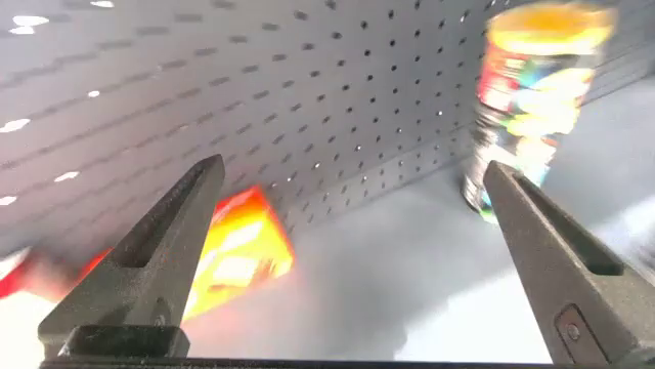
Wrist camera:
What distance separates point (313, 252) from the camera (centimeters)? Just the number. 38.7
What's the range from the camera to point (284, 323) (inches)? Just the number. 13.3
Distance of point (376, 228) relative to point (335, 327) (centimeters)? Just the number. 12.2
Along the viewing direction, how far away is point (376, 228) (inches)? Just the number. 15.6
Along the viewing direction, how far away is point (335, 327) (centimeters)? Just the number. 32.7
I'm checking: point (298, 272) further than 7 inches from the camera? Yes
